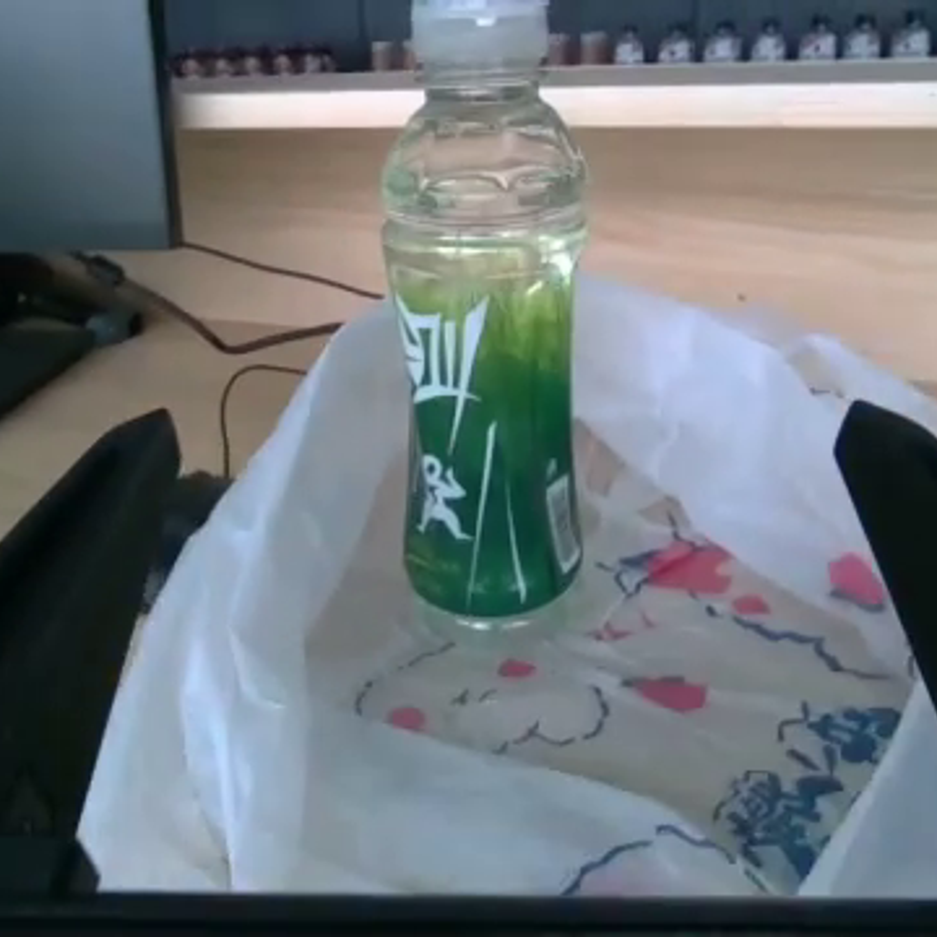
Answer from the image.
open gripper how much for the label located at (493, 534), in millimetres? 56
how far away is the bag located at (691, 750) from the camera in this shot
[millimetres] 280
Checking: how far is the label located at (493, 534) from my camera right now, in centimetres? 30.4
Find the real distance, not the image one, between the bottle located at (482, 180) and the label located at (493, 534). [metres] 0.121
